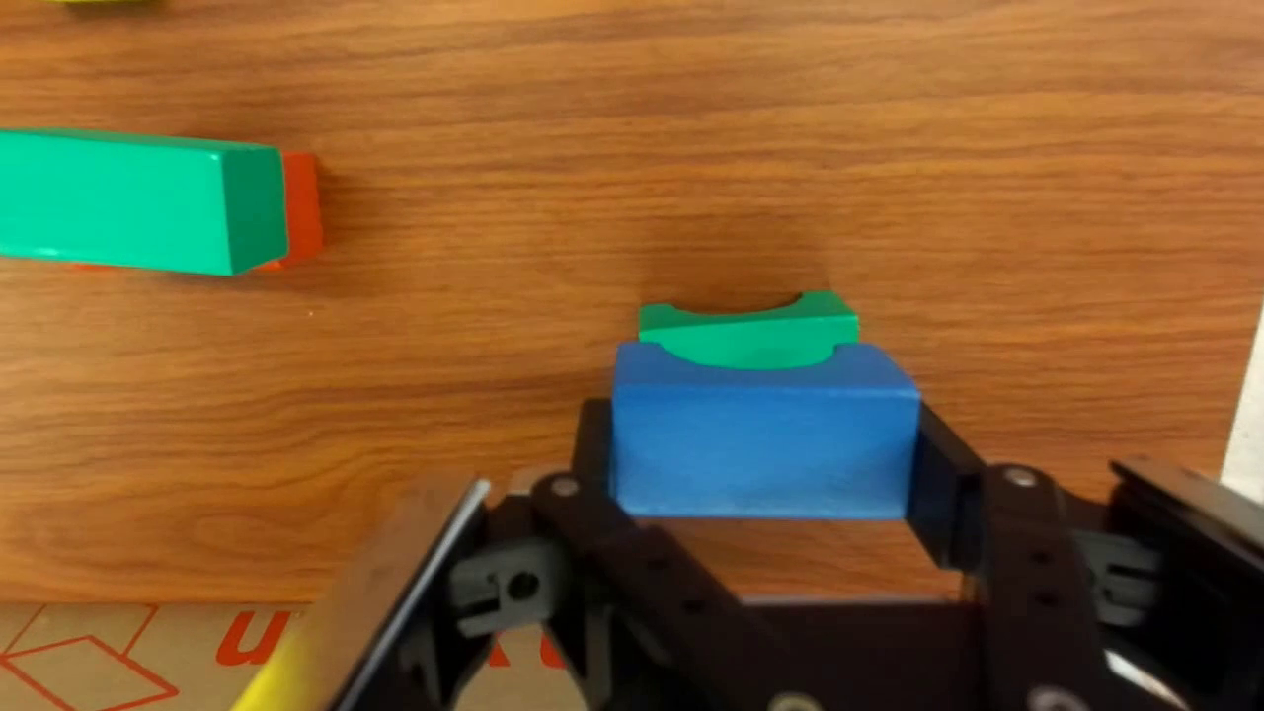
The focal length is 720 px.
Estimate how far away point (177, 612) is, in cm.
29.6
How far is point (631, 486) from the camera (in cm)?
15.1
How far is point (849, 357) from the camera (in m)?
0.162
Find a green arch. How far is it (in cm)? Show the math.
Pixel: (750, 341)
Edge pixels: (643, 342), (858, 325)
Span in pixels = √((858 − 643)² + (342 − 325)²) = 216 px
True span ≈ 5.1 cm
Distance from the camera = focal length × true span / span in pixels = 720 × 5.1 / 216 = 17.0 cm
